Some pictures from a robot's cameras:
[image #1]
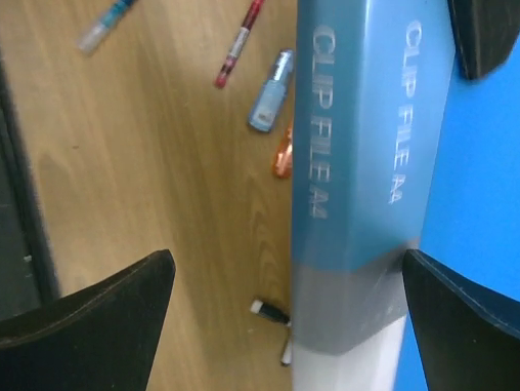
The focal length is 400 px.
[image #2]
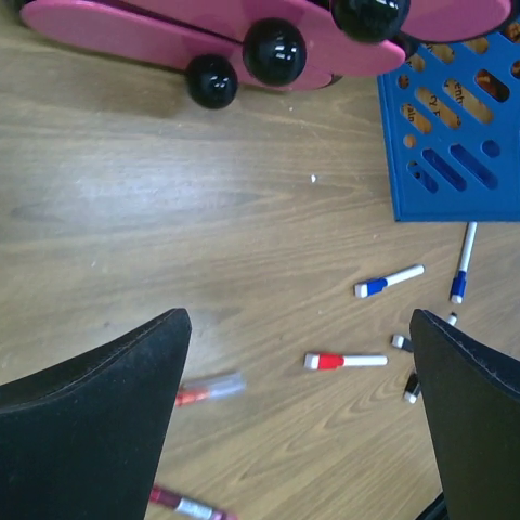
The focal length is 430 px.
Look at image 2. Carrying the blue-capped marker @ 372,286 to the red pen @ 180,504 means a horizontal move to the left in the frame.
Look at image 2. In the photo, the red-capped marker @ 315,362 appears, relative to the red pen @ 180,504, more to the right.
